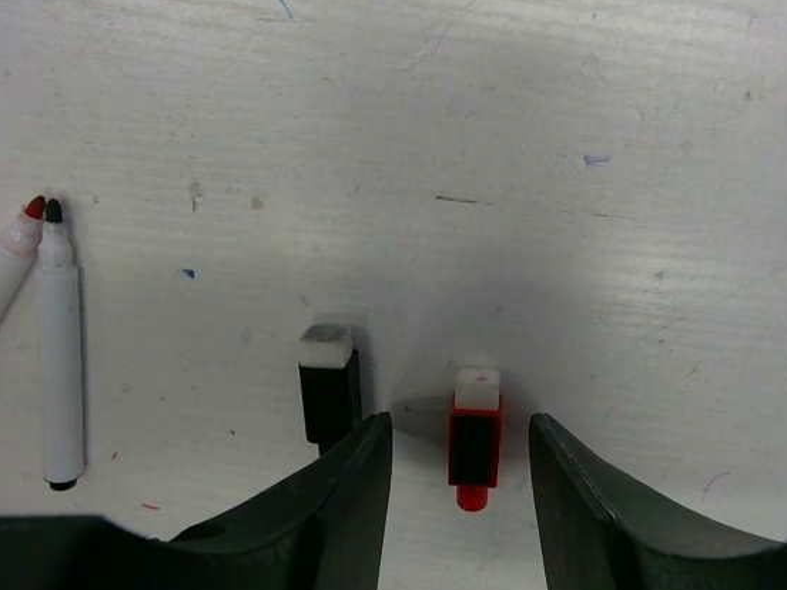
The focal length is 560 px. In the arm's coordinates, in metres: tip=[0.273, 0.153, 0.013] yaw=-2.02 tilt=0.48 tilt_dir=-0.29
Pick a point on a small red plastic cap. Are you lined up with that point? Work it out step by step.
Small red plastic cap: pixel (471, 496)
Where the gripper would land: (459, 402)
Offset right in the picture ≈ 0.004 m
Offset up in the picture ≈ -0.027 m
Picture right, in the arm's axes = (cos(yaw), sin(yaw)) = (cos(-2.02), sin(-2.02)) = (-0.434, -0.901)
Picture up, in the arm's axes = (-sin(yaw), cos(yaw)) = (0.901, -0.434)
Move = offset right · picture right + offset up · picture up = 0.004 · (-0.434, -0.901) + (-0.027) · (0.901, -0.434) = (-0.026, 0.008) m
New position = tip + move = (0.273, 0.153) + (-0.026, 0.008) = (0.247, 0.161) m
Length of the move = √((-0.026)² + 0.008²) = 0.027 m
Lined up (within 0.02 m)? 0.027 ≥ 0.02, so no
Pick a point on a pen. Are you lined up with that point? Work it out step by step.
Pen: pixel (56, 268)
Where the gripper would land: (459, 402)
Offset right in the picture ≈ -0.101 m
Offset up in the picture ≈ 0.035 m
Picture right, in the arm's axes = (cos(yaw), sin(yaw)) = (cos(-2.02), sin(-2.02)) = (-0.434, -0.901)
Picture up, in the arm's axes = (-sin(yaw), cos(yaw)) = (0.901, -0.434)
Move = offset right · picture right + offset up · picture up = -0.101 · (-0.434, -0.901) + 0.035 · (0.901, -0.434) = (0.075, 0.076) m
New position = tip + move = (0.273, 0.153) + (0.075, 0.076) = (0.348, 0.229) m
Length of the move = √(0.075² + 0.076²) = 0.107 m
Lined up (within 0.02 m)? 0.107 ≥ 0.02, so no
